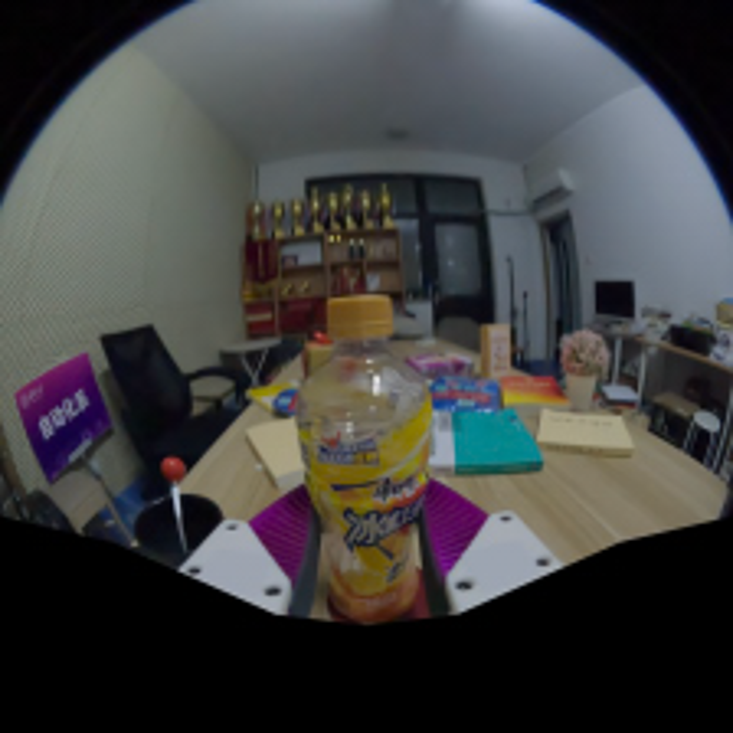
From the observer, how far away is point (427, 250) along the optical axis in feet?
10.823

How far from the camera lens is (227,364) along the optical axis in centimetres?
261.3

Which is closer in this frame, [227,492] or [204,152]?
[227,492]

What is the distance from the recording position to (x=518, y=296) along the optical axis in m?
3.421

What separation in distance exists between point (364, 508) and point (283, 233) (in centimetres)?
338.1

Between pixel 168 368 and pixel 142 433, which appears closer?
pixel 142 433

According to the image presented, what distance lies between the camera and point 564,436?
376 millimetres

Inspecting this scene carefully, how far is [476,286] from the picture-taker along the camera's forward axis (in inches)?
134.09

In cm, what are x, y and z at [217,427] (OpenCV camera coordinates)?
(-70.2, 28.9, 119.6)

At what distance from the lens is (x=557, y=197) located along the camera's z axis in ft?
8.020

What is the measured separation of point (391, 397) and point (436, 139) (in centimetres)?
388.3

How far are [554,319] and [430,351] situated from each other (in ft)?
10.599

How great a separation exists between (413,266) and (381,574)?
3.503m

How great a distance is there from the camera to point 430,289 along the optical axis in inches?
133.46

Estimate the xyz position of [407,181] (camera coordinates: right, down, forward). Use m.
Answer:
(0.520, -2.360, 3.103)

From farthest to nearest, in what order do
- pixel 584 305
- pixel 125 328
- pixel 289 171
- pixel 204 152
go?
1. pixel 289 171
2. pixel 584 305
3. pixel 204 152
4. pixel 125 328

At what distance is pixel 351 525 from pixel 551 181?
12.367 ft

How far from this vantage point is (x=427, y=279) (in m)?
3.365

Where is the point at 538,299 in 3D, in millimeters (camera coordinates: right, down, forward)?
(2406, -928, 3427)

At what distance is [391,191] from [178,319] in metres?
2.857

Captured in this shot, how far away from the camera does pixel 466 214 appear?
3214 mm

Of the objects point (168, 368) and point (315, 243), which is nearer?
point (168, 368)

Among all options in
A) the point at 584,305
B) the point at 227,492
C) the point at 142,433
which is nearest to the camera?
the point at 227,492
